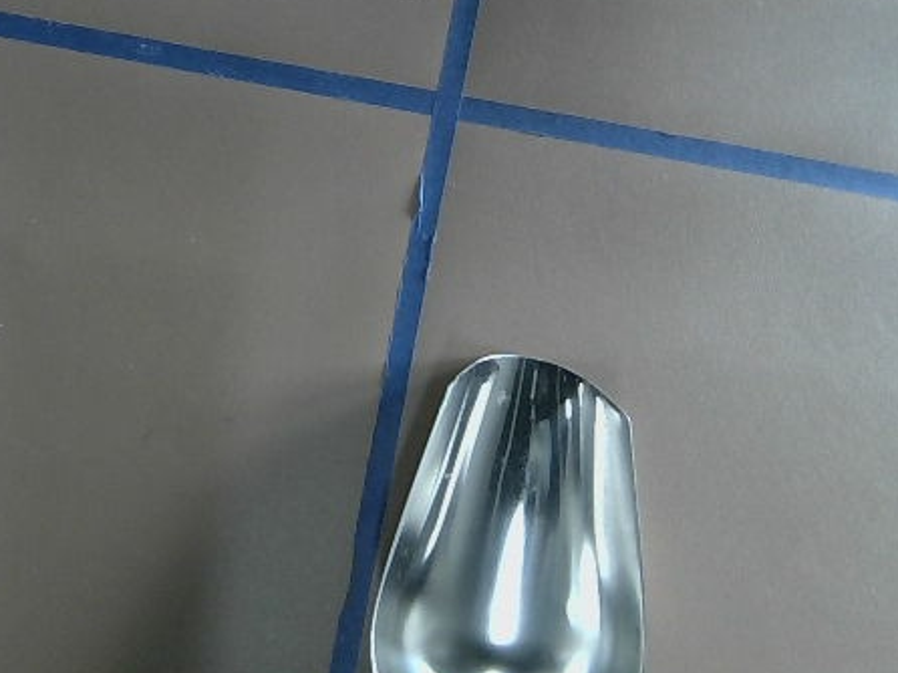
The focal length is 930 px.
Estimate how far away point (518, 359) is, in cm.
36.6
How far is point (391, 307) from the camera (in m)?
0.369
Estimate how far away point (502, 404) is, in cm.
35.9
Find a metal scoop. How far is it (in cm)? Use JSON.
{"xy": [512, 593], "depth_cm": 34.6}
